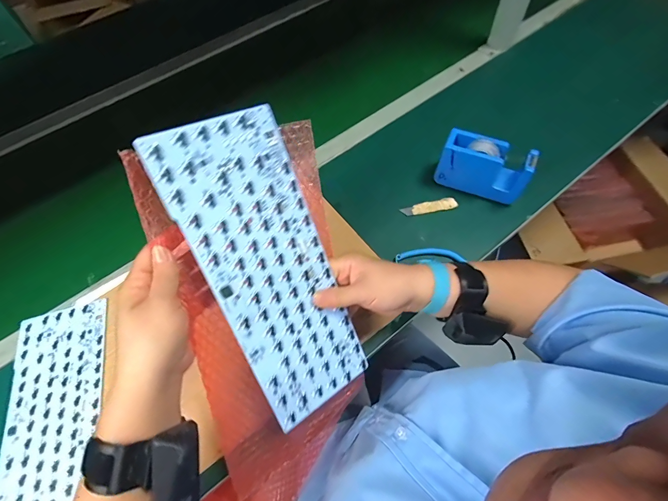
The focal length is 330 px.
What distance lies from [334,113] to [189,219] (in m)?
0.98

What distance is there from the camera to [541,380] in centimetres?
26.5

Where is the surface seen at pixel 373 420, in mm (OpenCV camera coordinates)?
(48, 206, 403)

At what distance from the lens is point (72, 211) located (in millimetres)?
715

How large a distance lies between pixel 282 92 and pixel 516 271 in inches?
41.19

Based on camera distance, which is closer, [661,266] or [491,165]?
[491,165]

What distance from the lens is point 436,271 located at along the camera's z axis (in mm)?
384

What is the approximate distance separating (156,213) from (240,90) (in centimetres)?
106.5

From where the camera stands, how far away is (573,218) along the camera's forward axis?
4.001 feet

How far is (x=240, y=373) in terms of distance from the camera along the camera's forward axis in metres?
0.36

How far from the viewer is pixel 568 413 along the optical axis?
9.33 inches

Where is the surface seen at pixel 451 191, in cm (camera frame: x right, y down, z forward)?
(19.4, -9.6, 54.6)

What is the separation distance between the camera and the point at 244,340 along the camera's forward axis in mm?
322

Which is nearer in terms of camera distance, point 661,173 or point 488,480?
point 488,480

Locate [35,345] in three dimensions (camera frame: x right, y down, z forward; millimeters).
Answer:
(-409, 131, 455)

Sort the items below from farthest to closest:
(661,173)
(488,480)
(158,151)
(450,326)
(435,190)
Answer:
(661,173), (435,190), (450,326), (158,151), (488,480)

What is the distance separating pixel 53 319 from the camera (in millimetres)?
472

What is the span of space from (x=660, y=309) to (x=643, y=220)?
114.7 centimetres

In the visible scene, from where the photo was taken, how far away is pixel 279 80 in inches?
45.35

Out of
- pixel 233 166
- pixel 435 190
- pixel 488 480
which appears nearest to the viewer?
pixel 488 480

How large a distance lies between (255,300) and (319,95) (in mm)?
983

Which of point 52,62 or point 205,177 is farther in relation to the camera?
point 52,62

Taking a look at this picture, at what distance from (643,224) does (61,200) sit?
5.598 ft
